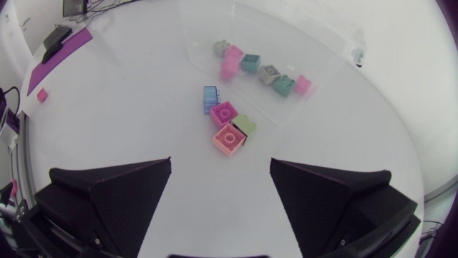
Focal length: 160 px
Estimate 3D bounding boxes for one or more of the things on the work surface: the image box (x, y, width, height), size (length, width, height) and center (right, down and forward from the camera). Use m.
blue toy block: [203, 86, 17, 29], [0.032, 0.022, 0.031], [-0.026, -0.041, 0.246] m

